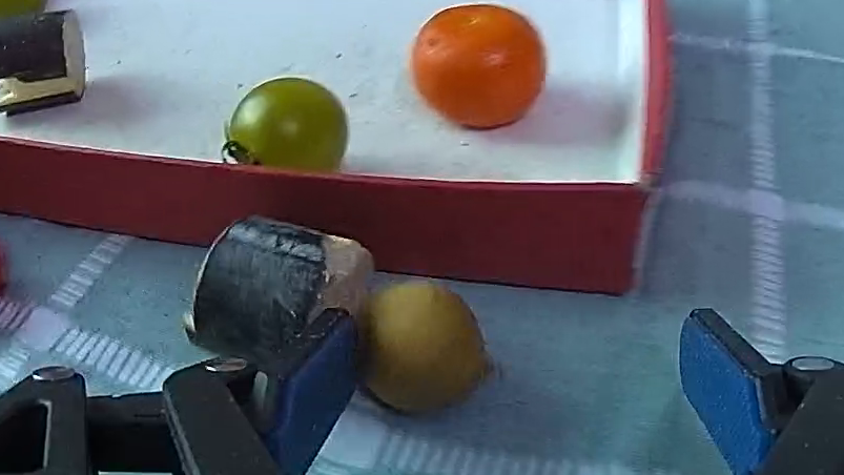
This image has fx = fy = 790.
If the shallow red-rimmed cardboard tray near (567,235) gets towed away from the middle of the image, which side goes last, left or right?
Left.
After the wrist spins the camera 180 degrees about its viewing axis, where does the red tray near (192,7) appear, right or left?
Right.
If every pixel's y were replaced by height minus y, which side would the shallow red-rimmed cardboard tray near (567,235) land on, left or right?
Right.
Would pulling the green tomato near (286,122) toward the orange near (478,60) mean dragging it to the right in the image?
Yes.
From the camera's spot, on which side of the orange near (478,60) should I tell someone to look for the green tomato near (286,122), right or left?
Left.
